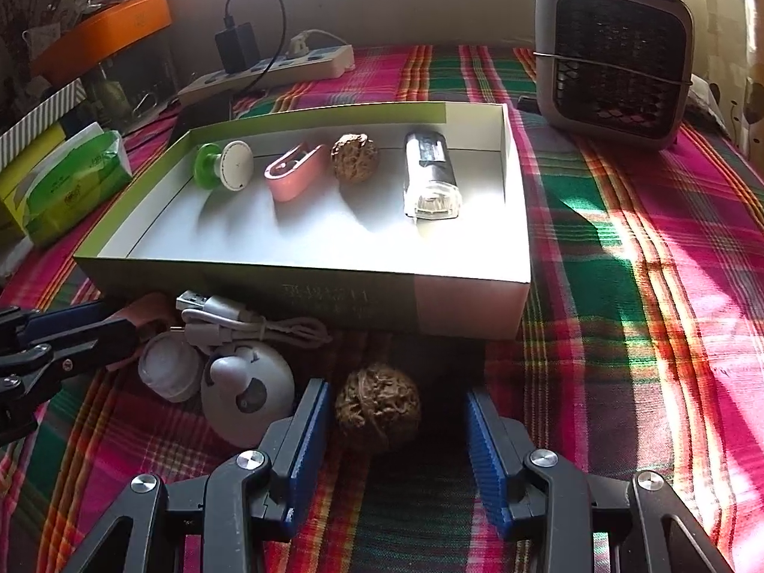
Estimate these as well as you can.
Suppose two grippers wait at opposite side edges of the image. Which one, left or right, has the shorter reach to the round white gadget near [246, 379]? Left.
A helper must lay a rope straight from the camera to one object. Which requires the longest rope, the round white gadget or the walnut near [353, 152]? The walnut.
